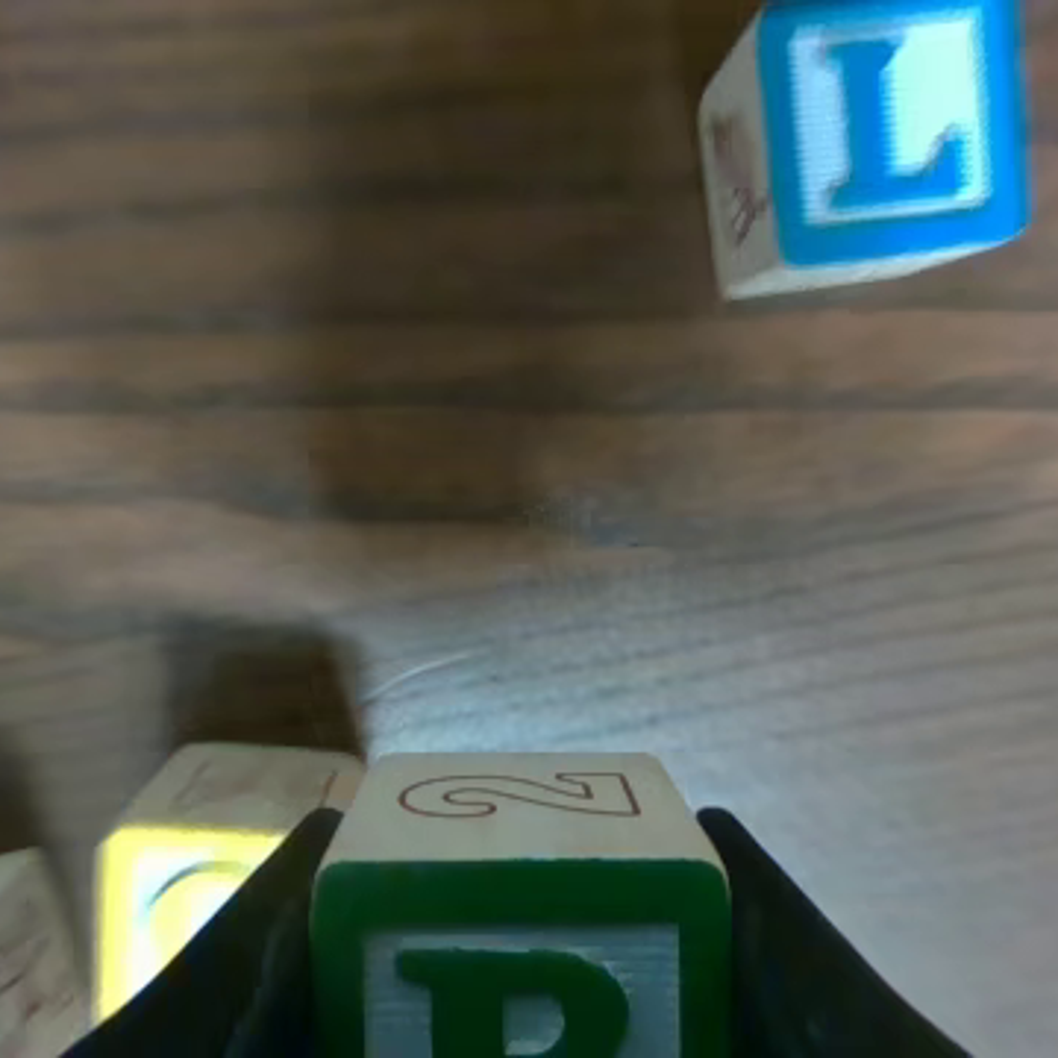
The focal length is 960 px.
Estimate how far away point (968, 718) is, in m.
0.15
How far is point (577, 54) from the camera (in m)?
0.14
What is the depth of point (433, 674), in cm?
14.6
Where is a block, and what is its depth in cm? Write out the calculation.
Position in the image: (518, 924)
Edges: (312, 906), (727, 906)
Size in the image = 727 − 312 = 415 px
Actual size ≈ 3.1 cm
Depth = focal length × actual size / size in the image = 960 × 3.1 / 415 = 7.2 cm
